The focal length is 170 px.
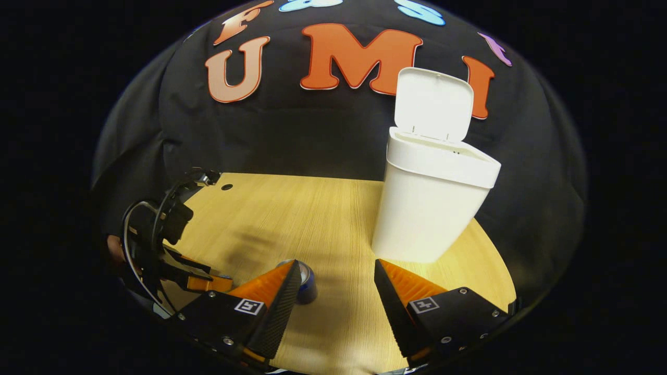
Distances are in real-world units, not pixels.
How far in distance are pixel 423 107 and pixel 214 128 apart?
726 millimetres

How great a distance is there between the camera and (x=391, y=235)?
276 mm

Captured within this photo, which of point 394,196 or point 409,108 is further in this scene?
point 409,108

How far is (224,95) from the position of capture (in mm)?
407

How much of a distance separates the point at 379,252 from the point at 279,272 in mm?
251

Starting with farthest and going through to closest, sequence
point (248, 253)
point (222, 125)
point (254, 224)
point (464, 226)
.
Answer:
point (222, 125) → point (254, 224) → point (248, 253) → point (464, 226)

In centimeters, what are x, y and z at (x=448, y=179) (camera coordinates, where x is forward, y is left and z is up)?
(17.9, -14.6, 1.8)

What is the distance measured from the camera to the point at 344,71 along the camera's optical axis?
1.164 ft

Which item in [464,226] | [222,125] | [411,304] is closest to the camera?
[411,304]

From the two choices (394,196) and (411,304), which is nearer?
(411,304)

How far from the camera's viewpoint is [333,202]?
497 millimetres

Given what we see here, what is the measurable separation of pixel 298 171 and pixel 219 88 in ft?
1.651

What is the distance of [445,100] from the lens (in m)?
0.265

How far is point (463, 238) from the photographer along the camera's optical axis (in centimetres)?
36.4

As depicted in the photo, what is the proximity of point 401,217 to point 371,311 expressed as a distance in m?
0.193

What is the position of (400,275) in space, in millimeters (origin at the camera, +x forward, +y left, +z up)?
(107, -51, -74)

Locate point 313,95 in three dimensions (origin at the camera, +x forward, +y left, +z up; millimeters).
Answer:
(428, 65, 335)

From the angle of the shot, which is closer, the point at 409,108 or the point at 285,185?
the point at 409,108

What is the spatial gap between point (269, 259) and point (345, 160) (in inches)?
16.90

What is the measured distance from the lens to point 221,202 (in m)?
0.450

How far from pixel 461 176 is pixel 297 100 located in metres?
0.497

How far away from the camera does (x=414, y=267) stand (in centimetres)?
29.6

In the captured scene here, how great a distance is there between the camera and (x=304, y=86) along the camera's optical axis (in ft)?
1.331
